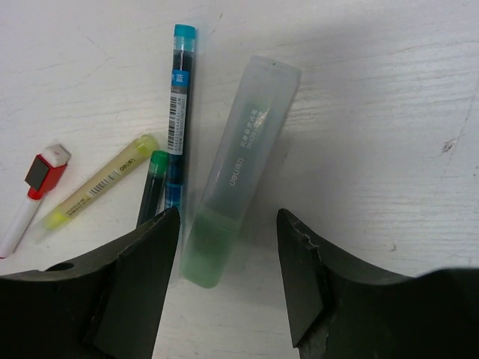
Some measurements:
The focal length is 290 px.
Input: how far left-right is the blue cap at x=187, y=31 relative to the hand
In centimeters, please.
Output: 1.7cm left
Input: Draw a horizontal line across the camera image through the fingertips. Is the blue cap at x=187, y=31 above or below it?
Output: above
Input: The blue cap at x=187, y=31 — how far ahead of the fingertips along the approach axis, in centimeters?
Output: 5.3cm
